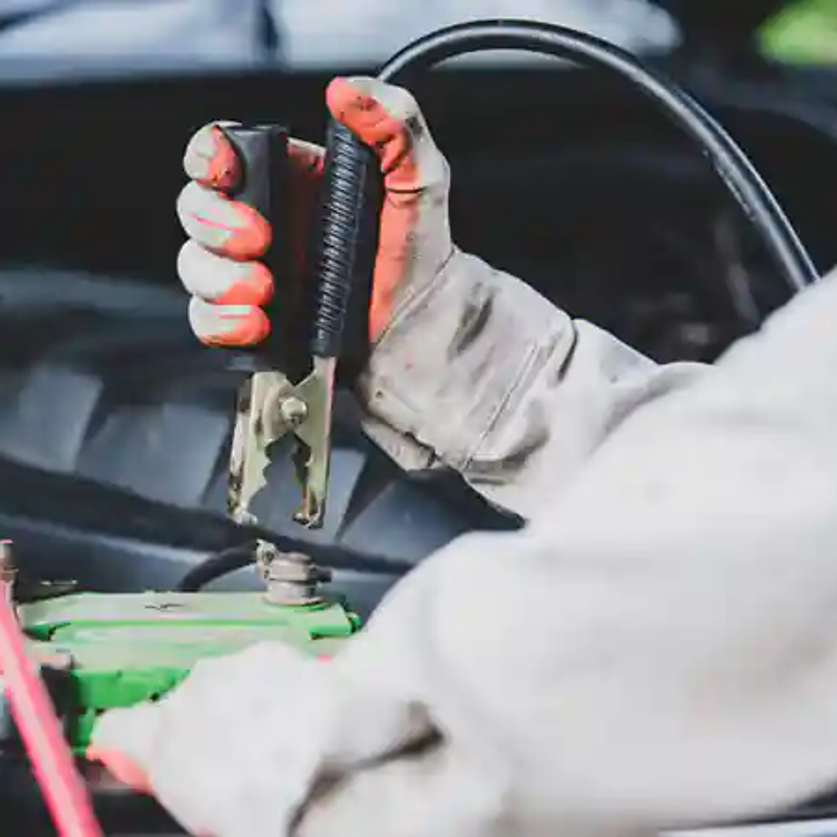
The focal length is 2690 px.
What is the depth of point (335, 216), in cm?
97.4
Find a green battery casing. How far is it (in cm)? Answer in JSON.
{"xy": [53, 625], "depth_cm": 97.8}
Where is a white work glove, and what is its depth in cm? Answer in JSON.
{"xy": [423, 313], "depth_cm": 104.8}
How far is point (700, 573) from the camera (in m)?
0.72
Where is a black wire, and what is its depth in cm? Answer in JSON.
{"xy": [650, 88], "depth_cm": 103.7}
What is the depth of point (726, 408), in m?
0.73
